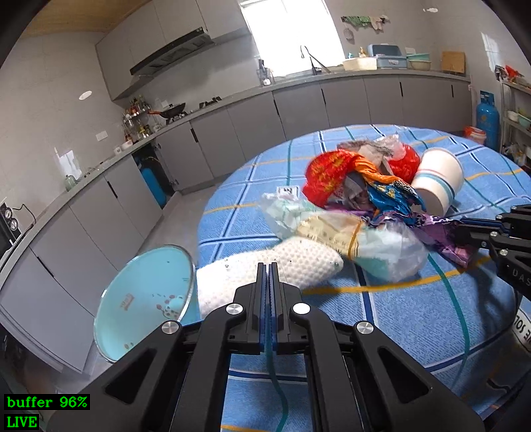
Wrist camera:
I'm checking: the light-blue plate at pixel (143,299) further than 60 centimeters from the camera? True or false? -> False.
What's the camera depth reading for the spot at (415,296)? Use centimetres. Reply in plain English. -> Approximately 12.3 centimeters.
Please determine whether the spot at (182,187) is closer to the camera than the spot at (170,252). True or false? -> False.
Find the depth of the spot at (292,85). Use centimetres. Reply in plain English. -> About 147.7 centimeters from the camera.
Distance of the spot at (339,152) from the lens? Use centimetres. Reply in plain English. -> The spot at (339,152) sits about 20.6 centimeters away.
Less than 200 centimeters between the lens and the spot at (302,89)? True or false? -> True.
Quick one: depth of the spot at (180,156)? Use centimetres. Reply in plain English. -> Roughly 189.4 centimeters from the viewpoint.
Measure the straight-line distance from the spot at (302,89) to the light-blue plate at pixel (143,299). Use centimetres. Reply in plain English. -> Approximately 181.1 centimeters.
